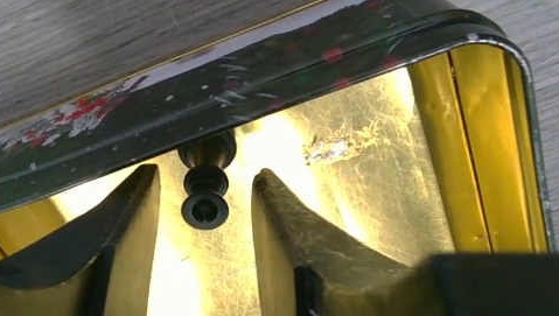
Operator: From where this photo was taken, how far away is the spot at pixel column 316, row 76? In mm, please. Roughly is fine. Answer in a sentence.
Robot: Along the camera's viewing axis, the spot at pixel column 316, row 76 is 107 mm out.
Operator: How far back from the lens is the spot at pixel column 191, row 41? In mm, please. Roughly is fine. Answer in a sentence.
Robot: The distance between the camera and the spot at pixel column 191, row 41 comes out to 150 mm.
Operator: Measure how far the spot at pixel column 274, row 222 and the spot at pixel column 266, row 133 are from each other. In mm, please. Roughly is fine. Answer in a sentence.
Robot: The distance separating the spot at pixel column 274, row 222 and the spot at pixel column 266, row 133 is roughly 66 mm.
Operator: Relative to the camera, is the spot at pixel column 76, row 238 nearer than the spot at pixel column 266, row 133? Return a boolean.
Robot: True
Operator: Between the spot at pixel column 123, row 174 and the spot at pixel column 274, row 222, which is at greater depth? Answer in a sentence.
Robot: Between the spot at pixel column 123, row 174 and the spot at pixel column 274, row 222, the more distant from the lens is the spot at pixel column 123, row 174.
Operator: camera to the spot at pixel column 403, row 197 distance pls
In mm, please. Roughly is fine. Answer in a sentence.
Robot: From where the picture was taken, the spot at pixel column 403, row 197 is about 184 mm away.
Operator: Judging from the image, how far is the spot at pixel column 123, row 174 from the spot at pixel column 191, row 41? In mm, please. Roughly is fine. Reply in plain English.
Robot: Straight-line distance, the spot at pixel column 123, row 174 to the spot at pixel column 191, row 41: 51 mm.
